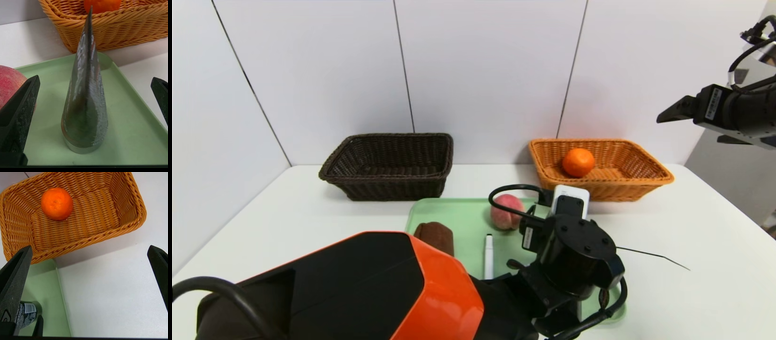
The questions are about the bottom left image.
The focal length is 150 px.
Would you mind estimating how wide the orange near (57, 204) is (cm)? Around 7.1 centimeters, I'd say.
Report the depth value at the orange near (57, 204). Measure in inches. Estimated at 12.7 inches.
